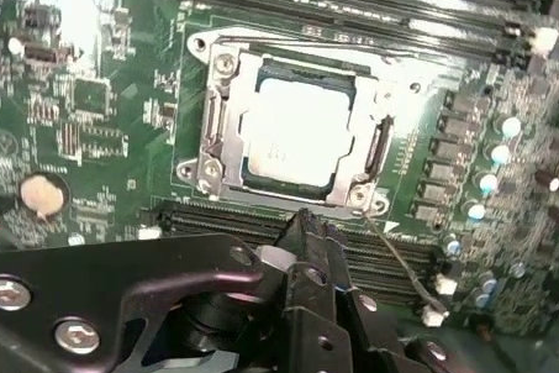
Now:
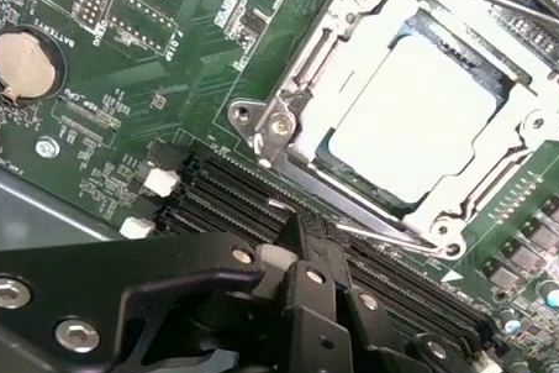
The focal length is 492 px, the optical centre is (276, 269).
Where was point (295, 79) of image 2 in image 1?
[207, 136]
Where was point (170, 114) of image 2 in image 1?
[142, 189]
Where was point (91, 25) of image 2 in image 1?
[72, 154]
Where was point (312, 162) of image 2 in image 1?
[244, 184]
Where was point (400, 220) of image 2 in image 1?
[325, 200]
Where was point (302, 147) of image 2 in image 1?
[232, 177]
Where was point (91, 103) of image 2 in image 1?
[91, 201]
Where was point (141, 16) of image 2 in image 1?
[99, 137]
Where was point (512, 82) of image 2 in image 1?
[353, 77]
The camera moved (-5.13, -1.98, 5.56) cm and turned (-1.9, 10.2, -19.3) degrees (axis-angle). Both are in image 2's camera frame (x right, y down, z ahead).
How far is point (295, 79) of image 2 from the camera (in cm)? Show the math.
In image 1: (207, 136)
Lens distortion: small
With the camera's turn undone = (207, 136) rotated by (1.9, -10.2, 19.3) degrees = (169, 83)
Shift in x = 169 − 295 = -126 px
Pixels from centre = 169 − 276 = -107 px
Depth = (focal length × move right − pixels from centre × move ahead) ÷ shift = (492 × (-5.13) − (-107) × 5.56) ÷ (-126) = (-2523.96 − (-594.92)) ÷ (-126) = -1929.04 ÷ (-126) = 15.3 cm
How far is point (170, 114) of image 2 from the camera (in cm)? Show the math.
In image 1: (142, 189)
Lens distortion: small
With the camera's turn undone = (142, 189) rotated by (1.9, -10.2, 19.3) degrees = (83, 109)
Shift in x = 83 − 170 = -87 px
Pixels from centre = 83 − 276 = -193 px
Depth = (focal length × move right − pixels from centre × move ahead) ÷ shift = (492 × (-5.13) − (-193) × 5.56) ÷ (-87) = (-2523.96 − (-1073.08)) ÷ (-87) = -1450.88 ÷ (-87) = 16.7 cm
